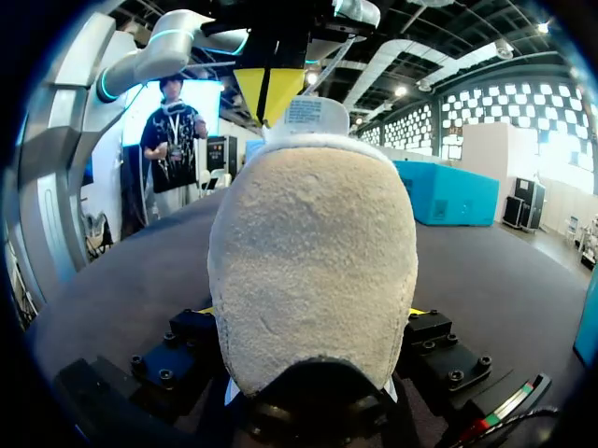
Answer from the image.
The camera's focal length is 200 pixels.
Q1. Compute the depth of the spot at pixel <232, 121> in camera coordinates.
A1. 486.7 centimetres.

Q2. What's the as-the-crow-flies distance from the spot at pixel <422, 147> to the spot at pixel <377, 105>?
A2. 245.4 centimetres.

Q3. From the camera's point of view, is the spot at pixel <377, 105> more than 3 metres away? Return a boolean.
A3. True

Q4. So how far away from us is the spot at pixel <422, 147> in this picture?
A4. 546.1 centimetres.

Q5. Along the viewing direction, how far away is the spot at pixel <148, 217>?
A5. 168.5 centimetres.

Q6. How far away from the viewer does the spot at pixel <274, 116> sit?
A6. 9.7 centimetres.

